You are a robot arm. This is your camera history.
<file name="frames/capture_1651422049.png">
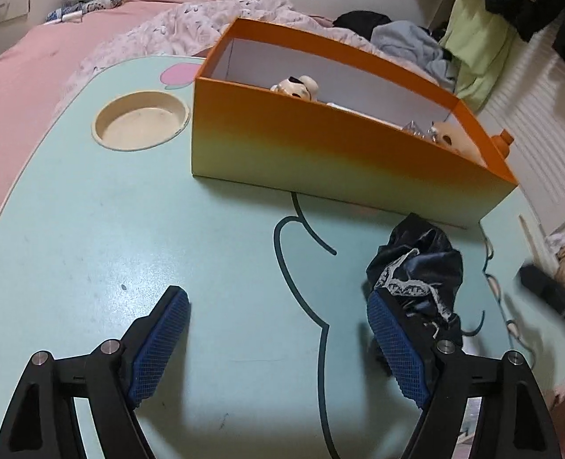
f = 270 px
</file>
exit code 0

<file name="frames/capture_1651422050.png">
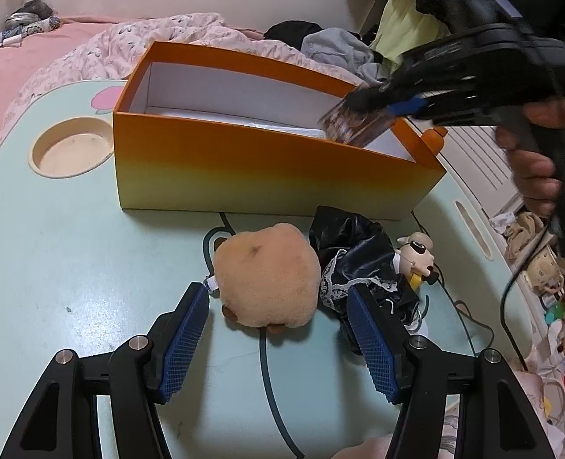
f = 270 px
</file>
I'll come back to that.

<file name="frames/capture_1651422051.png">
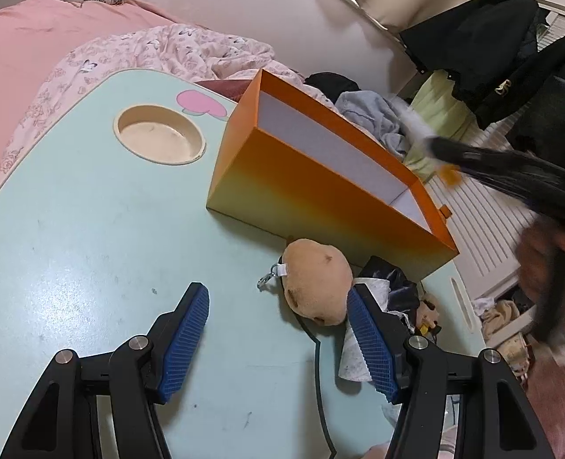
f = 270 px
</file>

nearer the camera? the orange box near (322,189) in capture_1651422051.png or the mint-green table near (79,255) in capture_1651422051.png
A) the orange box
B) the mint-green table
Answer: B
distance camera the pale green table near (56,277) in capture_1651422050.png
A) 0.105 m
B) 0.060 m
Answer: A
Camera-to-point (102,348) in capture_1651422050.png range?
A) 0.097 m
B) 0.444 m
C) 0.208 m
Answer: A
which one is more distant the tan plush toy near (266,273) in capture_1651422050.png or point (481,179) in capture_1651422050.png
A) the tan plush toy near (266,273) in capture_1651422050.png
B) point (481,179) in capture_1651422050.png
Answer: B
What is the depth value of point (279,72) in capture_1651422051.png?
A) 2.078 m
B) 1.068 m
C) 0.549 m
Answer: C
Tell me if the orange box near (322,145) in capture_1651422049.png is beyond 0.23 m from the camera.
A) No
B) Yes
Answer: A
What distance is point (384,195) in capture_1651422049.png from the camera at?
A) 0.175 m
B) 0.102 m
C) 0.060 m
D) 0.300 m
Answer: A
